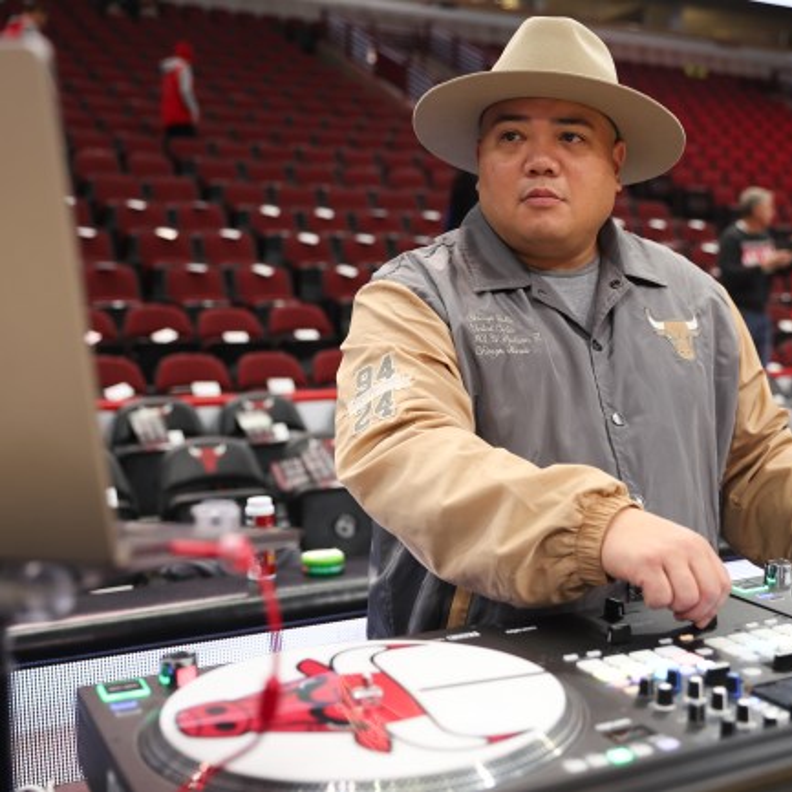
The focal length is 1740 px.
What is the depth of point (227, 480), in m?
4.500
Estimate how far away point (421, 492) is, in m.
2.019
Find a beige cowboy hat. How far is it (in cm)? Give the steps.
Position in the image: (551, 77)
Endpoints: (427, 92), (679, 121)
Apparent size = √((679 - 427)² + (121 - 92)²) = 254 px
Actual size ≈ 34.8 cm
Depth = focal length · actual size / apparent size = 1740 · 34.8 / 254 = 238.4 cm
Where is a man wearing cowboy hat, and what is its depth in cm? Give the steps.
Position in the image: (571, 381)
Endpoints: (445, 85), (681, 617)
Apparent size = √((681 - 445)² + (617 - 85)²) = 582 px
Actual size ≈ 77.3 cm
Depth = focal length · actual size / apparent size = 1740 · 77.3 / 582 = 231.1 cm
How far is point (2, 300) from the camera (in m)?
1.526
